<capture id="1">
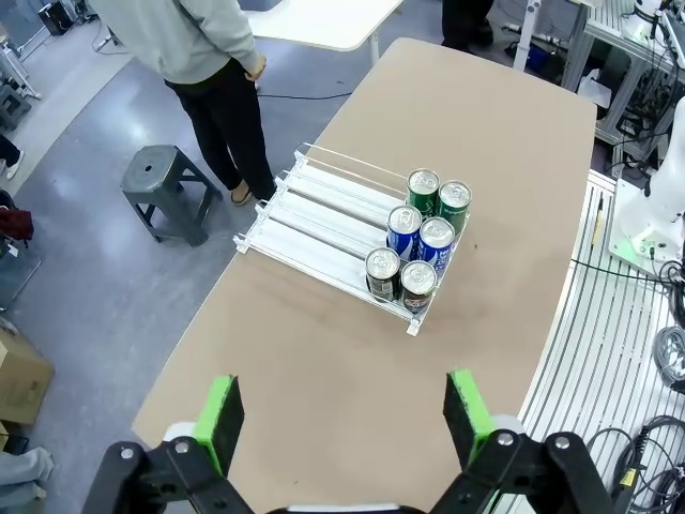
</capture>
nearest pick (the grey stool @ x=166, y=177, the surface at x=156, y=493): surface at x=156, y=493
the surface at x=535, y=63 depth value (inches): 82.0
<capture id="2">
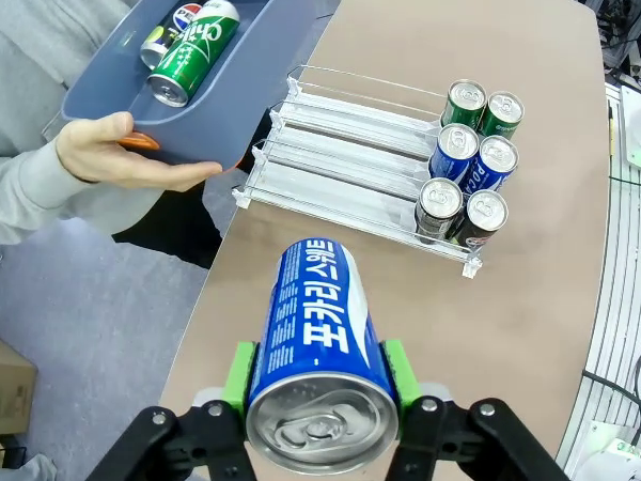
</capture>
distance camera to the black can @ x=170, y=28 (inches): 14.7
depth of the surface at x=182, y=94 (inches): 14.4
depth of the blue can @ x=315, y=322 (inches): 5.1
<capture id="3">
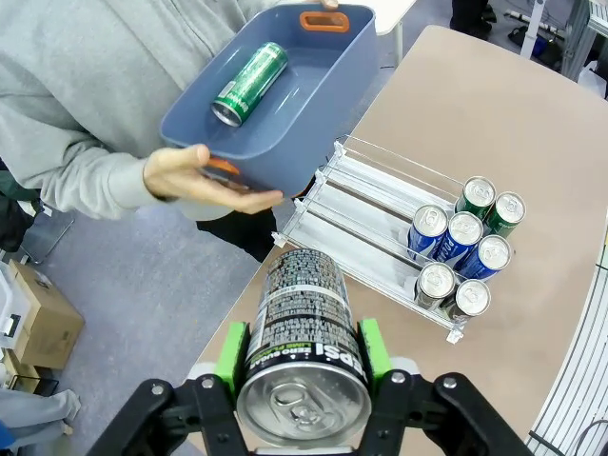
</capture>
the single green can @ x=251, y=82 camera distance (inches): 17.7
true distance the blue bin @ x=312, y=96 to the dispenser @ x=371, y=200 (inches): 13.6
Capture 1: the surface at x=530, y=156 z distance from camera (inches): 30.0
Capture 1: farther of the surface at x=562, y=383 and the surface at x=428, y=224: surface at x=562, y=383
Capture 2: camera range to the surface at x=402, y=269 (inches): 21.4
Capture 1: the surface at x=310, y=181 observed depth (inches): 30.8
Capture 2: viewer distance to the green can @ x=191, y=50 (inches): 14.0
